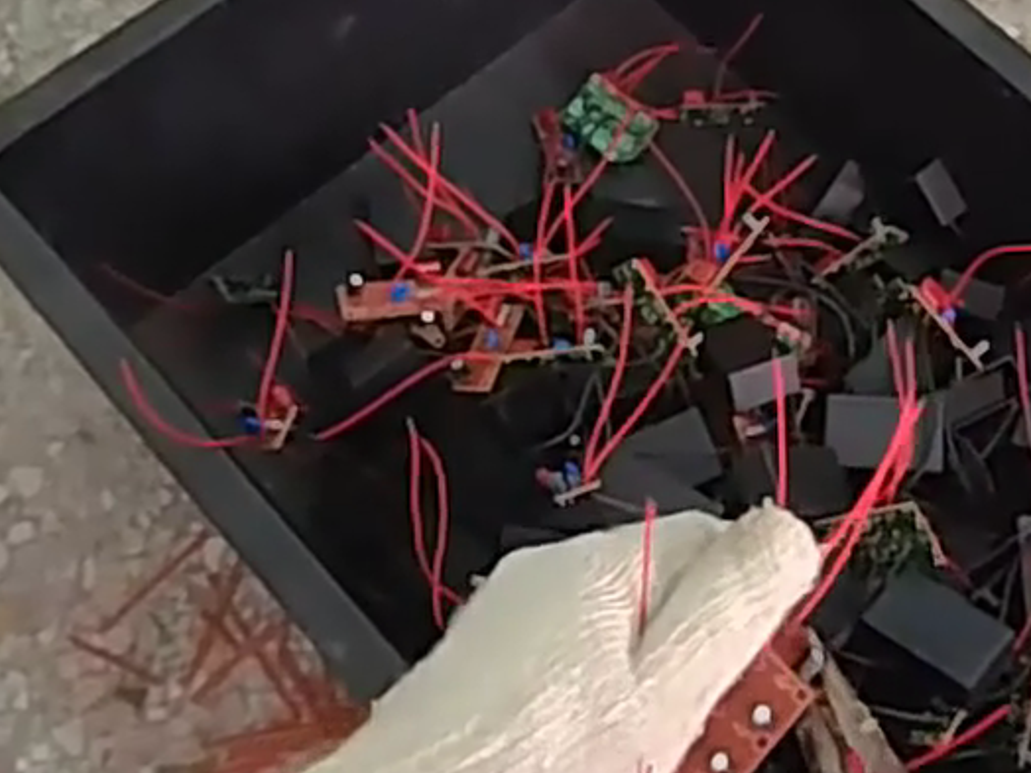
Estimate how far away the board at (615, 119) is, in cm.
71.5
